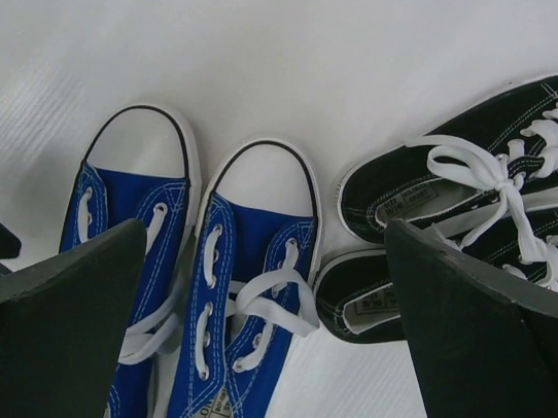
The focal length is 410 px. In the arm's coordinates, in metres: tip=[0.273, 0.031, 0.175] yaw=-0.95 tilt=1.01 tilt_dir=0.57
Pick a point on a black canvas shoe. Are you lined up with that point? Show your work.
Black canvas shoe: pixel (532, 139)
Going straight down, the gripper lands at: (252, 229)
Error right in the picture ≈ 0.184 m
Error up in the picture ≈ 0.059 m
Picture right, in the arm's axes = (cos(yaw), sin(yaw)) = (cos(-0.95), sin(-0.95)) = (0.582, -0.813)
Picture up, in the arm's axes = (-sin(yaw), cos(yaw)) = (0.813, 0.582)
Move = error right × picture right + error up × picture up = 0.184 × (0.582, -0.813) + 0.059 × (0.813, 0.582) = (0.155, -0.115) m
New position = tip + move = (0.273, 0.031) + (0.155, -0.115) = (0.428, -0.084) m
Distance to move = √(0.155² + (-0.115)²) = 0.193 m
Lined up (within 0.02 m)? 0.193 ≥ 0.02, so no
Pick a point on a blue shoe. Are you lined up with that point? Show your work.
Blue shoe: pixel (259, 216)
Going straight down, the gripper lands at: (252, 229)
Error right in the picture ≈ 0.005 m
Error up in the picture ≈ 0.007 m
Picture right, in the arm's axes = (cos(yaw), sin(yaw)) = (cos(-0.95), sin(-0.95)) = (0.582, -0.813)
Picture up, in the arm's axes = (-sin(yaw), cos(yaw)) = (0.813, 0.582)
Move = error right × picture right + error up × picture up = 0.005 × (0.582, -0.813) + 0.007 × (0.813, 0.582) = (0.009, 0.000) m
New position = tip + move = (0.273, 0.031) + (0.009, 0.000) = (0.282, 0.031) m
Distance to move = √(0.009² + 0.000²) = 0.009 m
Lined up (within 0.02 m)? 0.009 < 0.02, so yes
